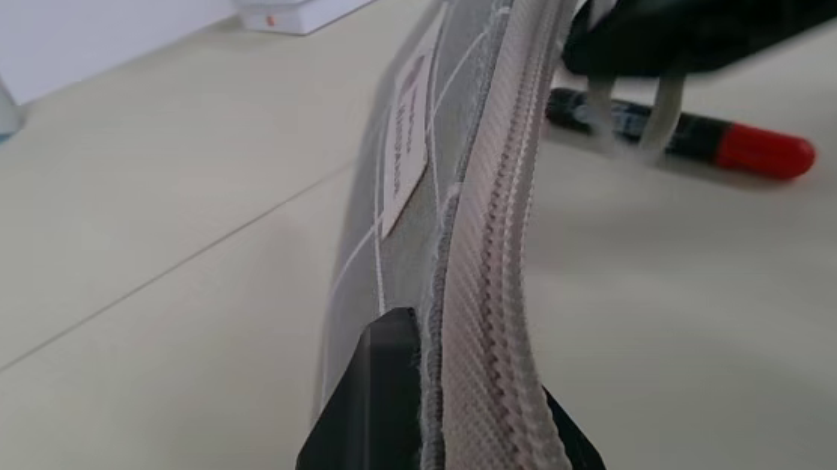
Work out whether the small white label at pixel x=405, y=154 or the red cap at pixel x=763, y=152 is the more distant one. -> red cap
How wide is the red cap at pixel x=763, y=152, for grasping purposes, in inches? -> 0.7
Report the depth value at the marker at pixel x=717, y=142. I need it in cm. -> 24.6
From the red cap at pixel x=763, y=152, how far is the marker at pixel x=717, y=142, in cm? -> 1.8
